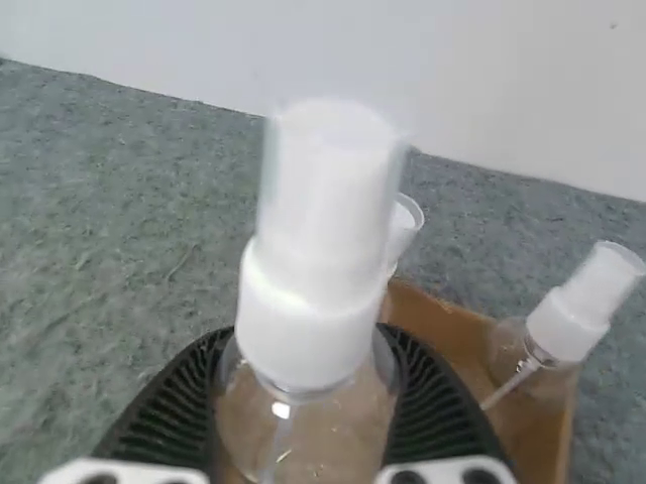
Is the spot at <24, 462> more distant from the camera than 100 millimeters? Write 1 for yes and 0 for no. 1
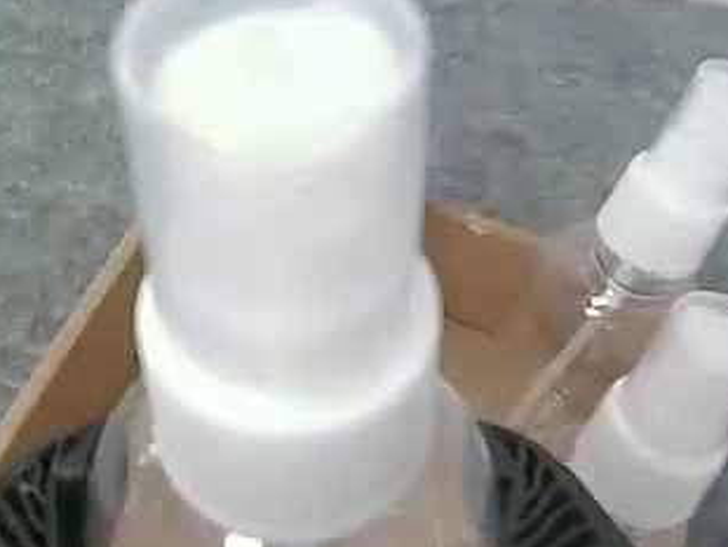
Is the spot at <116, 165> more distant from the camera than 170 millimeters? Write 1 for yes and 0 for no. 1
